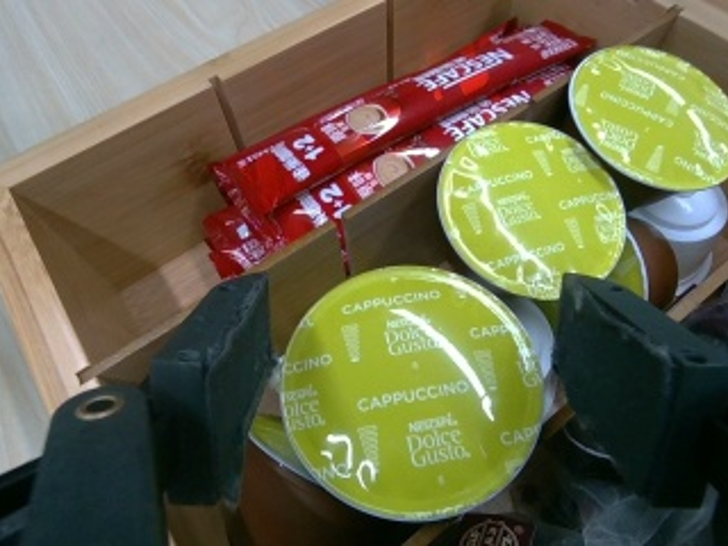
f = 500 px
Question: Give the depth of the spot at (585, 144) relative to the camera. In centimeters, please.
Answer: about 13.7 centimeters

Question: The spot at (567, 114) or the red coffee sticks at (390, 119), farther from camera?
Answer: the red coffee sticks at (390, 119)

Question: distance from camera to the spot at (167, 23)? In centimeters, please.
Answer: about 29.8 centimeters

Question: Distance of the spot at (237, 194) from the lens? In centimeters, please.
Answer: about 17.1 centimeters

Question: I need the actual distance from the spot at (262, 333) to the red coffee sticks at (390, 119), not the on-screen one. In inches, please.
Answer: about 4.1 inches

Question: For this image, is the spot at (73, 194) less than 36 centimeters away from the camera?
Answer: yes

